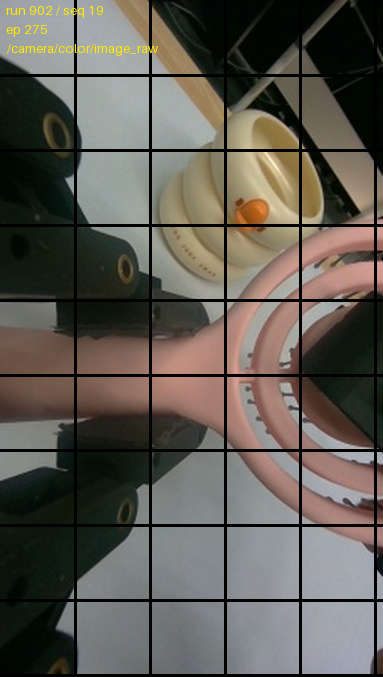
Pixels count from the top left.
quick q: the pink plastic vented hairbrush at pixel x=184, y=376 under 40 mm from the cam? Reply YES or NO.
NO
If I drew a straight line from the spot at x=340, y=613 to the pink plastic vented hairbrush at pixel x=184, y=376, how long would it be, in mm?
about 343 mm
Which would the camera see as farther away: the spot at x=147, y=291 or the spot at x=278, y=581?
the spot at x=278, y=581
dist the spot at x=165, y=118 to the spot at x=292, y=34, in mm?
about 1408 mm
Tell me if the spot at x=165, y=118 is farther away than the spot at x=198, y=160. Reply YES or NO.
YES
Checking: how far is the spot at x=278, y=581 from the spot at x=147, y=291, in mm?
about 290 mm
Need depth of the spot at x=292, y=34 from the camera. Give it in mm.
about 1296 mm
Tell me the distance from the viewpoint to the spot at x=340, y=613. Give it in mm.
about 304 mm
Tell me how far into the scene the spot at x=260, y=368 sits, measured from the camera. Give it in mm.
about 91 mm
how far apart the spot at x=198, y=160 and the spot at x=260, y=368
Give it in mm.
about 210 mm
